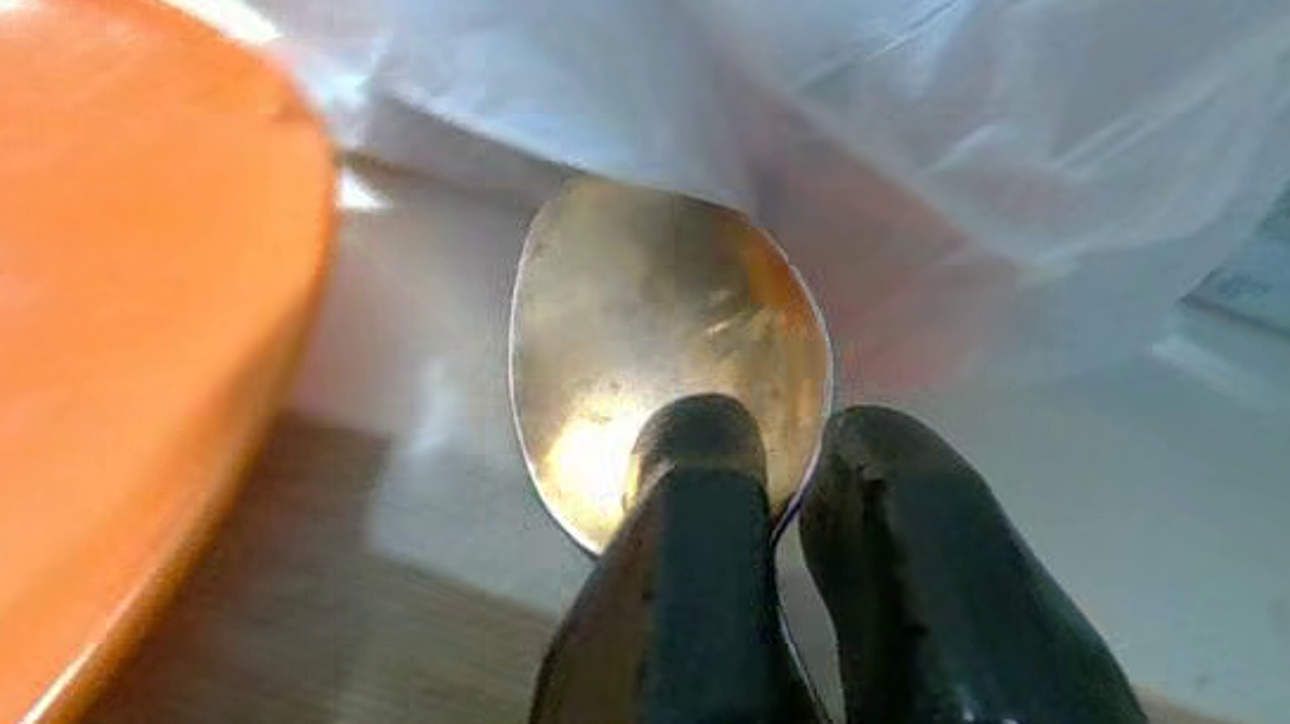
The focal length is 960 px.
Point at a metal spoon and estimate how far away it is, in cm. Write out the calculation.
Pixel: (668, 341)
Edges: (509, 385), (821, 314)
Size in the image = √((821 − 509)² + (385 − 314)²) = 320 px
Physical size ≈ 4.1 cm
Depth = focal length × physical size / size in the image = 960 × 4.1 / 320 = 12.3 cm
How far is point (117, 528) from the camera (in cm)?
9.3
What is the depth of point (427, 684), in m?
0.095
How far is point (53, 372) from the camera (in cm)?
10.6
